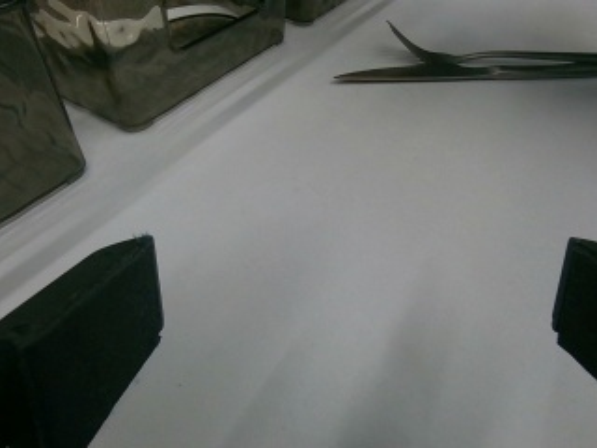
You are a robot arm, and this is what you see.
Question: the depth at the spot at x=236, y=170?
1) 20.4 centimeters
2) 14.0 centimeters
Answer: 1

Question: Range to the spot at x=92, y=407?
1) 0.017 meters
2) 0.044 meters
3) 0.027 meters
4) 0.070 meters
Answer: 4

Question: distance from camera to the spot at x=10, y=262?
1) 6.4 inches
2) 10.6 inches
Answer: 1

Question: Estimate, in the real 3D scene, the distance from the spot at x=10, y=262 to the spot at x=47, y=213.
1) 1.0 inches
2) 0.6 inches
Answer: 1

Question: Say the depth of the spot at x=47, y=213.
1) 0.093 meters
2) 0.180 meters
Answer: 2

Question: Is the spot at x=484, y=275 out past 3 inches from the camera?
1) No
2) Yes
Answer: 2

